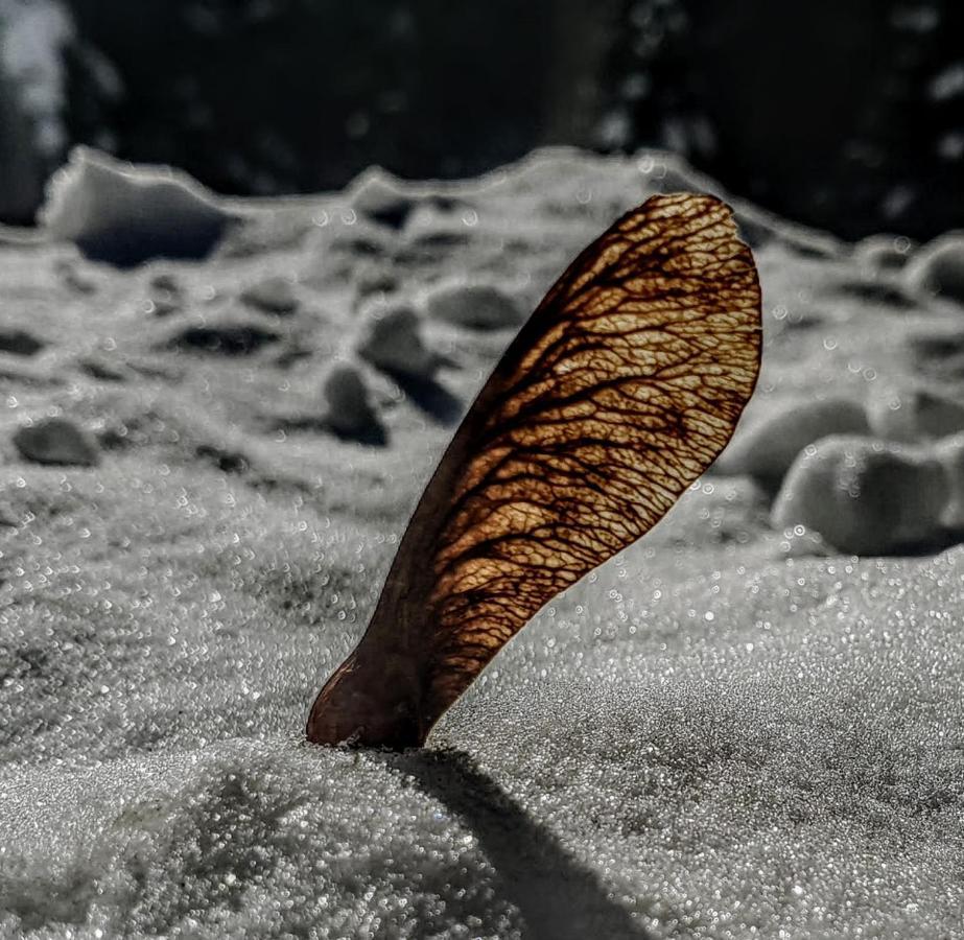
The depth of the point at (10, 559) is 20.0 cm.
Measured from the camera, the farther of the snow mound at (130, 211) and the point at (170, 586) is the snow mound at (130, 211).
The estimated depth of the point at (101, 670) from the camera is 18.8 cm.
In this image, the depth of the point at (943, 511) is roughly 23.3 cm.
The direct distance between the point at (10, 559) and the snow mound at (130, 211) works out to 13.4 cm.
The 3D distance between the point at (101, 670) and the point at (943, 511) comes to 11.0 cm.
